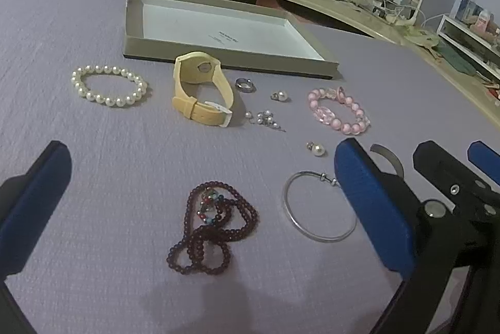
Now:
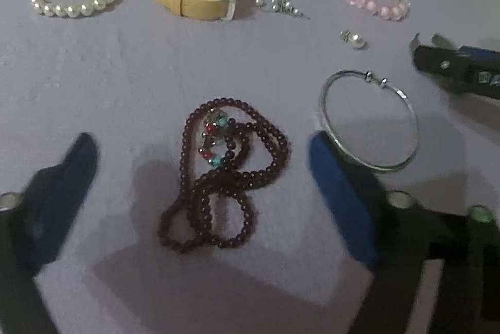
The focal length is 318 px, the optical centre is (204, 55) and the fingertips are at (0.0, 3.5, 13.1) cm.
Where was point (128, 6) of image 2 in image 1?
[150, 105]
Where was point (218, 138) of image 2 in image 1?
[211, 207]
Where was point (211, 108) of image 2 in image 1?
[207, 187]
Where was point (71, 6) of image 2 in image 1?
[109, 97]
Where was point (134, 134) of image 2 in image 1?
[154, 198]
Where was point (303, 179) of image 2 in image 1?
[265, 239]
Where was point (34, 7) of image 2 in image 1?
[78, 90]
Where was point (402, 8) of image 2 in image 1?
[361, 125]
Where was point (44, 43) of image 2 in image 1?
[86, 122]
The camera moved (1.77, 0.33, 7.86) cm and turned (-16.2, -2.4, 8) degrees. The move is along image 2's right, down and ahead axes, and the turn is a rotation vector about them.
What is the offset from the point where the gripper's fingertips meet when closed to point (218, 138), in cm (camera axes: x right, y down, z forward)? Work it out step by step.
Match in image 1: (211, 207)
Lens distortion: too large to triangulate
Estimated depth ≈ 15.0 cm
Right of the camera = (x - centre x) × depth / focal length = (218 - 204) × 15.0 / 318 = 0.7 cm
Down from the camera = (y - centre y) × depth / focal length = (138 - 55) × 15.0 / 318 = 3.9 cm
From the fingertips = (right, down, depth) - fingertips = (0.7, 3.9, 15.0) - (0.0, 3.5, 13.1) = (0.7, 0.4, 1.9) cm
Between the fingers? no
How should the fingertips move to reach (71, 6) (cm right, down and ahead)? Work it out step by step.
Match in image 1: (109, 97)
Lens distortion: too large to triangulate
Estimated depth ≈ 20.5 cm
Right of the camera ≈ -9.2 cm
Down from the camera ≈ -3.4 cm
From the fingertips = (right, down, depth) - fingertips = (-9.2, -3.4, 20.5) - (0.0, 3.5, 13.1) = (-9.2, -6.9, 7.4) cm
Between the fingers? no
